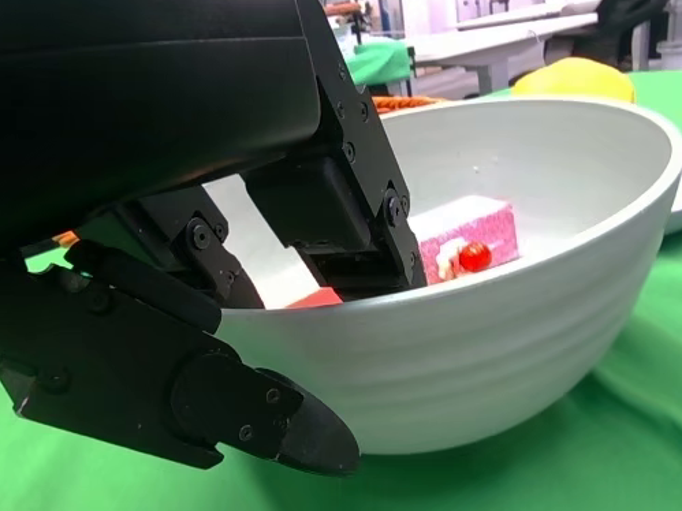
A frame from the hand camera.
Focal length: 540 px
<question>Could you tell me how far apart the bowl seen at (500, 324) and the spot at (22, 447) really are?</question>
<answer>~22.0 cm</answer>
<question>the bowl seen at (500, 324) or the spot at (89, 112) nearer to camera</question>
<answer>The spot at (89, 112)</answer>
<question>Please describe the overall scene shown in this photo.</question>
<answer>A black robotic gripper is positioned at a large white bowl that holds a pink and white block and some red items. The bowl rests on a surface covered in green cloth, with a yellow object behind it. Tables and other furnishings are visible in the background.</answer>
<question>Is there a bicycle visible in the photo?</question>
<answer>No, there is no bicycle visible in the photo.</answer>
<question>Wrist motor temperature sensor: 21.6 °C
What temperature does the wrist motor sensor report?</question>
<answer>The wrist motor sensor reports a temperature of 21.6 °C.</answer>
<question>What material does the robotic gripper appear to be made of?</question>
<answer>Black metal and plastic</answer>
